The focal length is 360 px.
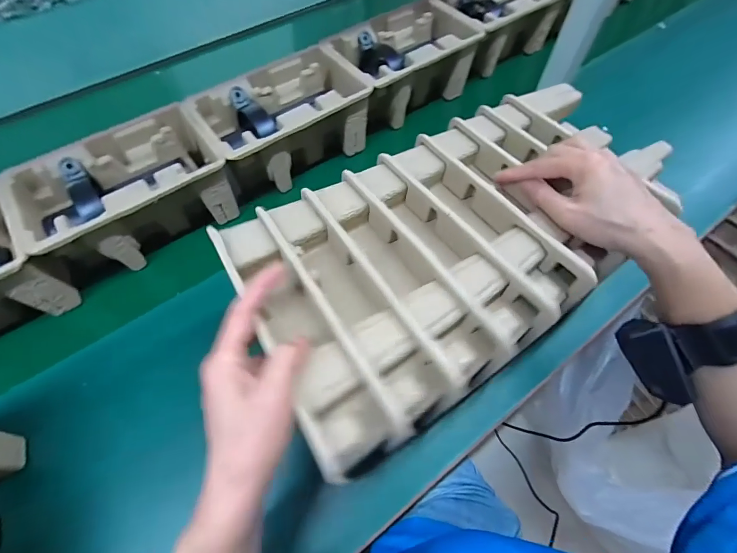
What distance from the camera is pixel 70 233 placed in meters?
0.385

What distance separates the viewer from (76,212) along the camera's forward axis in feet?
1.335

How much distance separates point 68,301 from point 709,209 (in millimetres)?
887

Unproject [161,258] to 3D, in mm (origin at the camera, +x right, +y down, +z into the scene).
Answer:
(-292, -26, 511)

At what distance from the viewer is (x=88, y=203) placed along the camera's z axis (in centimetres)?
41.3

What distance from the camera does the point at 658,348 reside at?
0.289 meters

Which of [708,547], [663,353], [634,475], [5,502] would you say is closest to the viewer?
[708,547]

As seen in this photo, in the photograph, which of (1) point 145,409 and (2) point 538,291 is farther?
(1) point 145,409

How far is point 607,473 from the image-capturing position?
38.65 inches

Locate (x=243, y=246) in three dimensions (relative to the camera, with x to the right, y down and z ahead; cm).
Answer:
(-10.6, -2.5, 30.6)

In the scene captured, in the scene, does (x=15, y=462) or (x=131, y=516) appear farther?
(x=131, y=516)

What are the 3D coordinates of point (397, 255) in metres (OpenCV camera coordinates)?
(0.027, -0.019, 0.335)

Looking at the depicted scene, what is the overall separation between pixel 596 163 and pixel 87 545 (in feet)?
1.980

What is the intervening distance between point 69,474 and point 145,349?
5.67 inches

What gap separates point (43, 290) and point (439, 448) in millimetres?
473

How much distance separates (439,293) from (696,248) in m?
0.193

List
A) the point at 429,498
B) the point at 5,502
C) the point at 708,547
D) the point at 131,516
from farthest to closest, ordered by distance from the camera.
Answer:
1. the point at 429,498
2. the point at 131,516
3. the point at 5,502
4. the point at 708,547

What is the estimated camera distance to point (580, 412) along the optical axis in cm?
79.7

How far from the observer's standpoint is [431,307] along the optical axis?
0.290 meters

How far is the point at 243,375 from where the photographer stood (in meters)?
0.232

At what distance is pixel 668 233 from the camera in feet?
0.912

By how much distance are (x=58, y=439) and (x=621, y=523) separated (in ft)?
3.347

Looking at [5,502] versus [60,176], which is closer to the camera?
[5,502]
